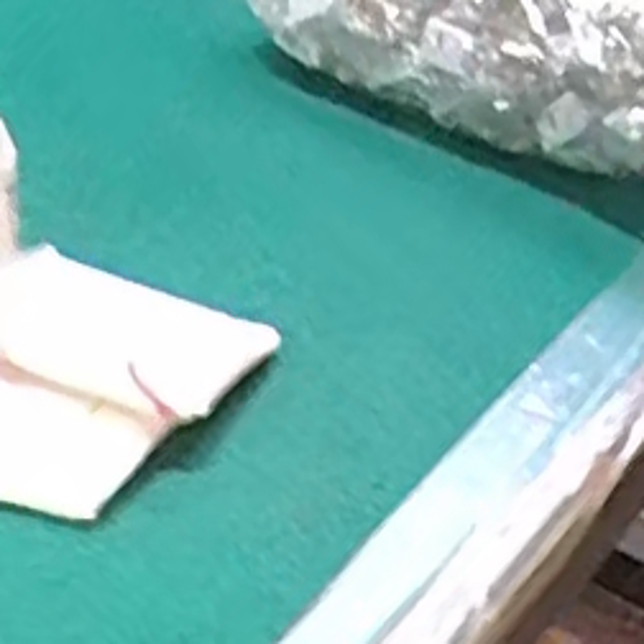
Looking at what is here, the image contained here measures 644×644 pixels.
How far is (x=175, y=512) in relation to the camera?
0.482 meters

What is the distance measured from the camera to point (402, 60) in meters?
0.692

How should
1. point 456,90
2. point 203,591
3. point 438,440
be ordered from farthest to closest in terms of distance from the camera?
point 456,90 > point 438,440 > point 203,591

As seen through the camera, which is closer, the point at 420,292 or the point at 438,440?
the point at 438,440

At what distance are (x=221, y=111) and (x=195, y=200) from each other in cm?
7.6

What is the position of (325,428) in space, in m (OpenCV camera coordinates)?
(0.001, 0.039, 0.524)

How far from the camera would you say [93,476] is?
0.483 meters

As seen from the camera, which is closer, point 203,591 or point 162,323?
point 203,591

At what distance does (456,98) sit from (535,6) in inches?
2.26

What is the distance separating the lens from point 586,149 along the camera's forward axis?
2.139ft

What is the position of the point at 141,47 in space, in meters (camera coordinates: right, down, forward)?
(-0.092, -0.141, 0.757)

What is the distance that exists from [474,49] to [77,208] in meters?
0.195

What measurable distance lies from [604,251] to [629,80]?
0.248 ft

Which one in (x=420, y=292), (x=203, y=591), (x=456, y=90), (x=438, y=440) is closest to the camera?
(x=203, y=591)

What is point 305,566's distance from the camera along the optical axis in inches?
18.31

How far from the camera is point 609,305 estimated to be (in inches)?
24.01

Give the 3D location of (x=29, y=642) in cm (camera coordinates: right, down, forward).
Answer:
(-8.8, 9.7, 42.9)

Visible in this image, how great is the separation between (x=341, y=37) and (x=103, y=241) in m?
0.168

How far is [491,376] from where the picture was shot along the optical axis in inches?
22.37

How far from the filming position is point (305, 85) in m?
0.733

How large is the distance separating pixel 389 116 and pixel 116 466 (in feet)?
0.964

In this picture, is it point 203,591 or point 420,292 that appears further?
point 420,292

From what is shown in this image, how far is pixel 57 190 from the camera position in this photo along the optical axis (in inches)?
26.04
